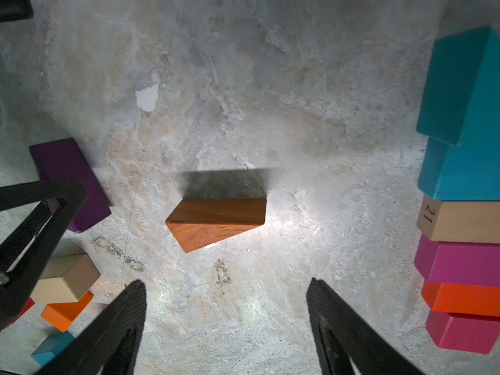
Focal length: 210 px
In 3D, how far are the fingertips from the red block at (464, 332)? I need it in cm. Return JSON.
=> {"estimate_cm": 16.3}
